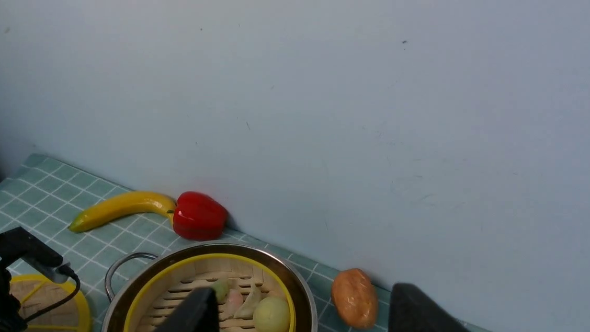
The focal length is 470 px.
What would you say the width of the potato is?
It measures about 6.1cm.
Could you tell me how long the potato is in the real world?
It measures roughly 8.9cm.
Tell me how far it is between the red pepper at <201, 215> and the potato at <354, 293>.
My estimate is 29.2cm.
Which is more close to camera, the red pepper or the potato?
The potato is in front.
